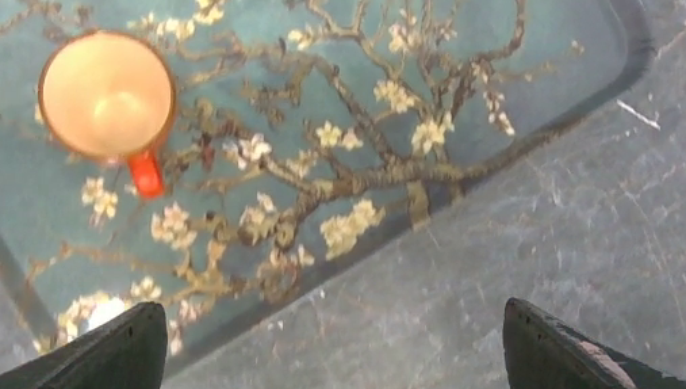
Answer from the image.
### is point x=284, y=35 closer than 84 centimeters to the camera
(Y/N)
Y

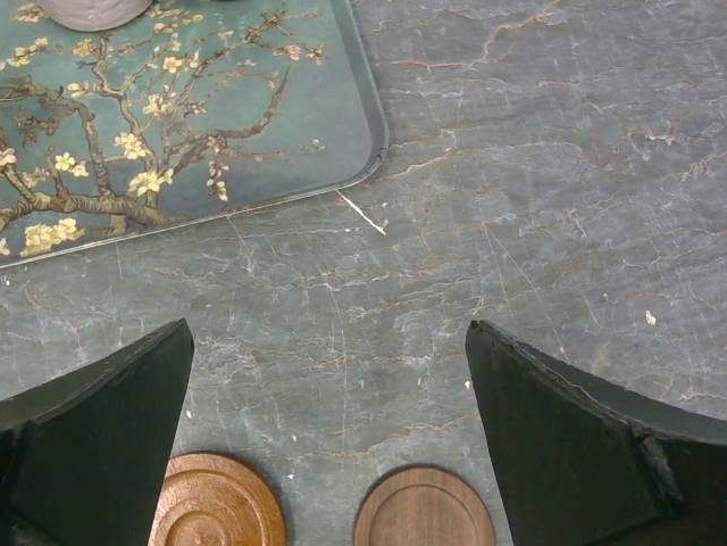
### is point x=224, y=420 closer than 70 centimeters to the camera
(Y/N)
Y

